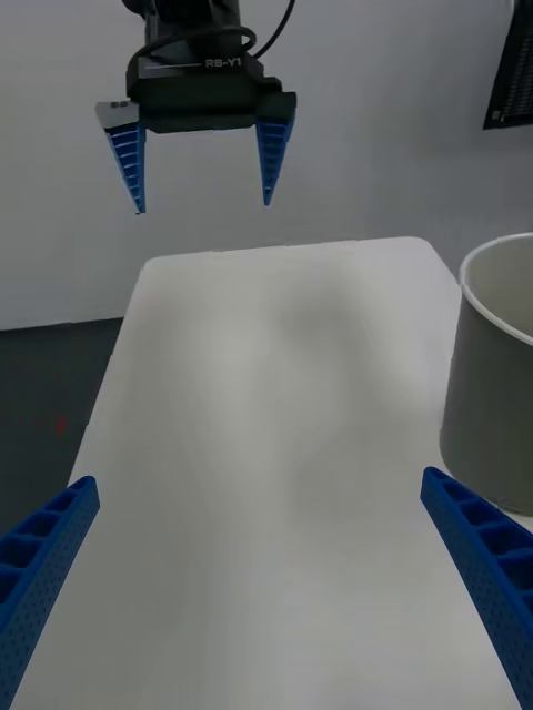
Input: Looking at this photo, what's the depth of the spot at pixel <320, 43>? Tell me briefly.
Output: 55.5 inches.
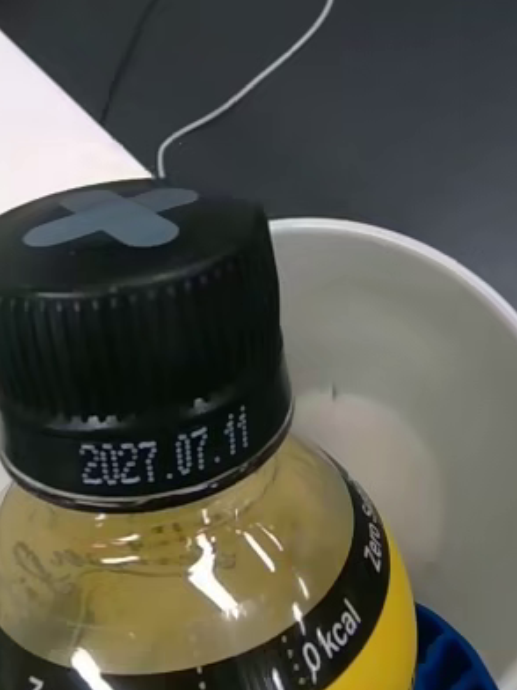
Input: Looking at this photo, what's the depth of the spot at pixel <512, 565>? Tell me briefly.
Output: 11.3 inches.
